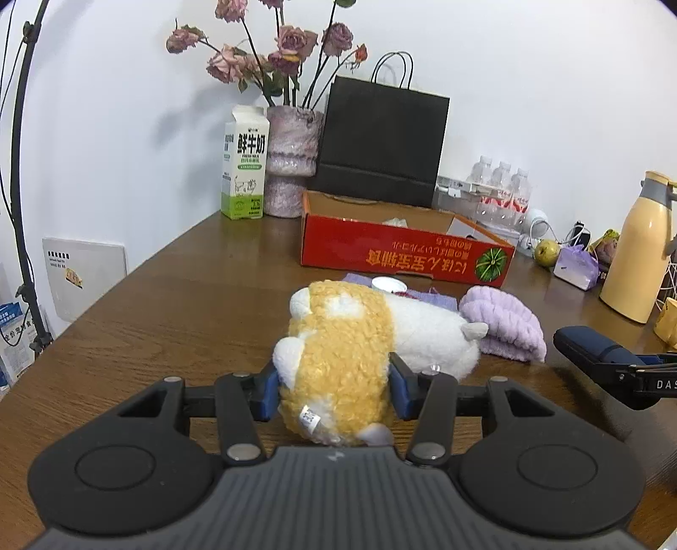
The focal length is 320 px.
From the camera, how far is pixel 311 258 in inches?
16.53

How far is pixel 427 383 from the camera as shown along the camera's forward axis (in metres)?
0.107

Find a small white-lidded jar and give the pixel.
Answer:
[387,284]

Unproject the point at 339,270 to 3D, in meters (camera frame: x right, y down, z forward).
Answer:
(0.003, -0.016, 0.430)

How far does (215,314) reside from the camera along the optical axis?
0.938 feet

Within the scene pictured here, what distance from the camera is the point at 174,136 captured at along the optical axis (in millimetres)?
687

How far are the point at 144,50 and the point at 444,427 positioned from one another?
3.321 feet

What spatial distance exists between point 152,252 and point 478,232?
85.0cm

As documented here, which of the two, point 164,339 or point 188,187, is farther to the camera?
point 188,187

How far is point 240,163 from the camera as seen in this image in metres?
0.569

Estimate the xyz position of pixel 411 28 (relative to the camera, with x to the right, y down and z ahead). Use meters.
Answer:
(0.188, -0.641, 0.591)

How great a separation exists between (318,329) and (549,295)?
1.698 feet

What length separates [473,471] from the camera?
0.167 feet

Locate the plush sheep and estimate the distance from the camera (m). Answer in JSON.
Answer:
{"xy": [338, 363], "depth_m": 0.128}

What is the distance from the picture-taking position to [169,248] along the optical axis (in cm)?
41.9

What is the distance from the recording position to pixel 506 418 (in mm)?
69

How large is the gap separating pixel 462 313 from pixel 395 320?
14.9cm

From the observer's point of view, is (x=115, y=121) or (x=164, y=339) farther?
(x=115, y=121)
